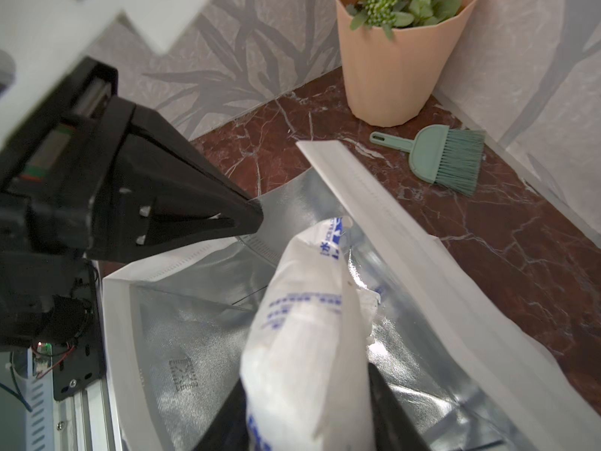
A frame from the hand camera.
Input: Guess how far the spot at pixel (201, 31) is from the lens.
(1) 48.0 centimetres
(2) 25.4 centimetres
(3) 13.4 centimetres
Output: 1
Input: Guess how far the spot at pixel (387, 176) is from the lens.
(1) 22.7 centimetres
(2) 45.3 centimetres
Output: 2
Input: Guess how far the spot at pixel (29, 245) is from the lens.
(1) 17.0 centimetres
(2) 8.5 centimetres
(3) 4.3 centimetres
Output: 2
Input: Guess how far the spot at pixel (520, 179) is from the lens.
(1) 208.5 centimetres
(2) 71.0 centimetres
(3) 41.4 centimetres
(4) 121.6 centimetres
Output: 3
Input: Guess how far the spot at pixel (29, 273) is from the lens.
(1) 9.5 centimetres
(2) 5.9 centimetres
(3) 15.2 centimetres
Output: 1
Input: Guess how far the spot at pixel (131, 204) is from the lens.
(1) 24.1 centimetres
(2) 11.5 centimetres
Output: 2
